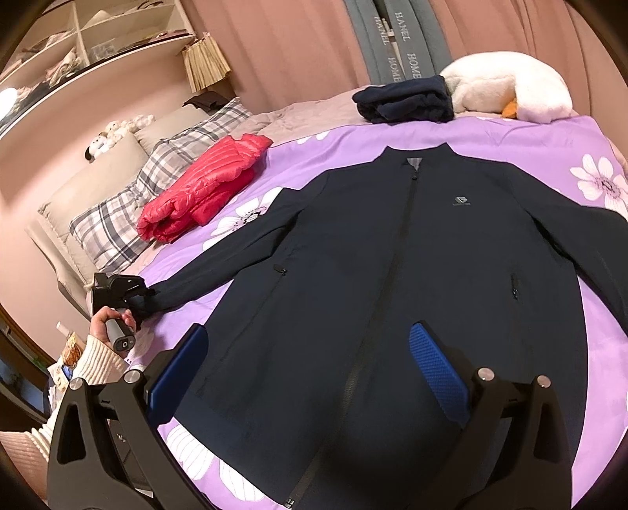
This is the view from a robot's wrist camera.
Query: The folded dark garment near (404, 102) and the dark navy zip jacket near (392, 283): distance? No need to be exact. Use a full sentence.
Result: The direct distance between the folded dark garment near (404, 102) and the dark navy zip jacket near (392, 283) works out to 21 inches.
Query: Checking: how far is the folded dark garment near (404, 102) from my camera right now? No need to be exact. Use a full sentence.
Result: The camera sees the folded dark garment near (404, 102) at a depth of 20 inches.
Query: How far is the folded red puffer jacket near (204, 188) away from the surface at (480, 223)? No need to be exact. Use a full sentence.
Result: Taking depth into account, the folded red puffer jacket near (204, 188) and the surface at (480, 223) are 28 inches apart.
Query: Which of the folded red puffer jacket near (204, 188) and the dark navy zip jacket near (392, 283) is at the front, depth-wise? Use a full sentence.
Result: Of the folded red puffer jacket near (204, 188) and the dark navy zip jacket near (392, 283), the camera is closer to the dark navy zip jacket.
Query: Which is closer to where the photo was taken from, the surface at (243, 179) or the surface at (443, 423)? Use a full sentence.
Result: Depth-wise, of the surface at (243, 179) and the surface at (443, 423), the nearer is the surface at (443, 423).
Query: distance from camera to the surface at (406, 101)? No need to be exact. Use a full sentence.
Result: The estimated depth of the surface at (406, 101) from the camera is 20 inches.
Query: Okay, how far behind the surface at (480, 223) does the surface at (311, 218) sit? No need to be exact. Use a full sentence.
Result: The distance from the camera to the surface at (311, 218) exceeds that to the surface at (480, 223) by 6 inches.
